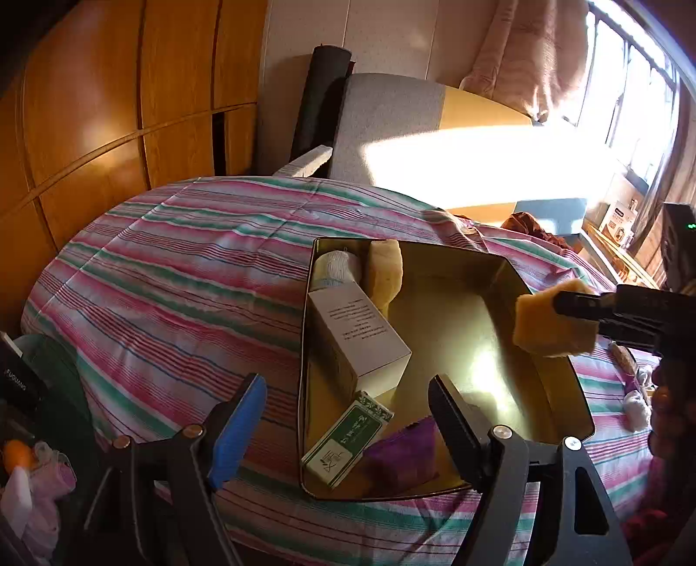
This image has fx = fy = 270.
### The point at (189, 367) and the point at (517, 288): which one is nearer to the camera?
the point at (189, 367)

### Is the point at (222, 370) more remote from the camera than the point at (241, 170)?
no

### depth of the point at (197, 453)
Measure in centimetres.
6.2 centimeters

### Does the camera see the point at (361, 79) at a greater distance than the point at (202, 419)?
yes

